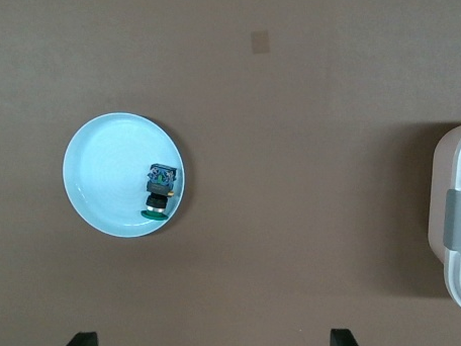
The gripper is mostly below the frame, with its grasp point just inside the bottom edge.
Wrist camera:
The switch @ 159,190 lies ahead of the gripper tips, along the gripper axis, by 15.7 in.
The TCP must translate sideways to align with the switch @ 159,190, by 4.3 in to the left.
